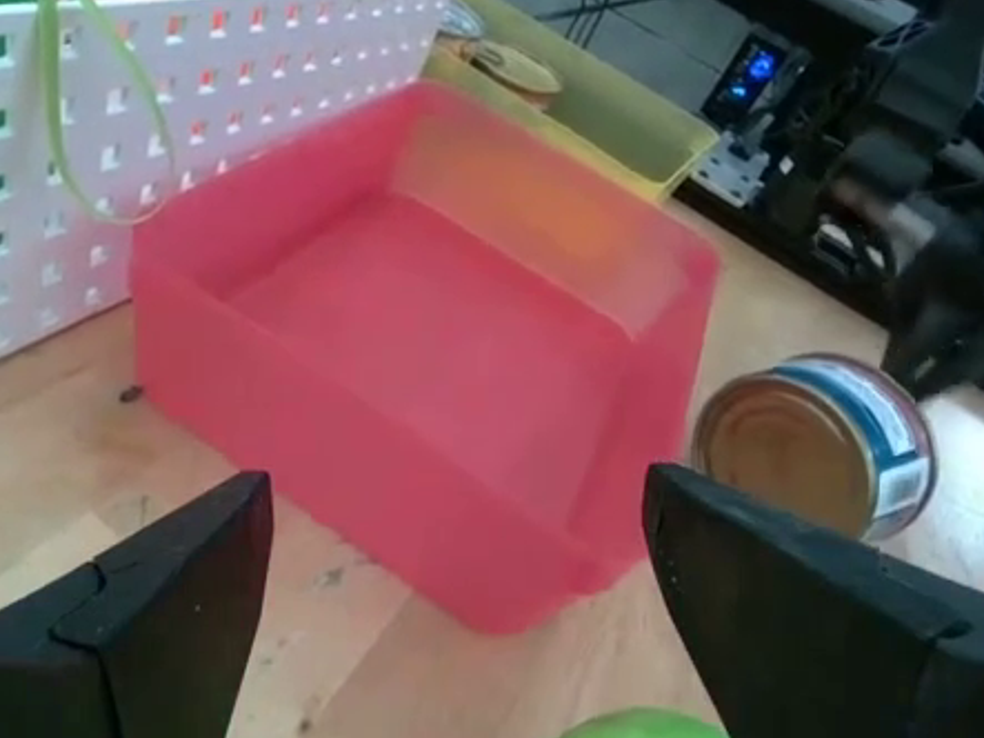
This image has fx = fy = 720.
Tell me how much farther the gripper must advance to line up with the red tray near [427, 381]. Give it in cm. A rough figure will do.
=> 20 centimeters
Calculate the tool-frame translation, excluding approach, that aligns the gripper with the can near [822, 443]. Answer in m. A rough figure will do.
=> Right by 0.16 meters and down by 0.07 meters
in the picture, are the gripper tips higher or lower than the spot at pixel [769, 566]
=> Higher
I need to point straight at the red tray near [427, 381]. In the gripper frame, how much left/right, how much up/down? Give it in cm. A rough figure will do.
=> Right by 1 centimeter, down by 6 centimeters
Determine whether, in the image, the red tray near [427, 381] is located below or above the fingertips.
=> Above
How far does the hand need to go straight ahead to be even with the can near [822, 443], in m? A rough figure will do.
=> 0.15 meters
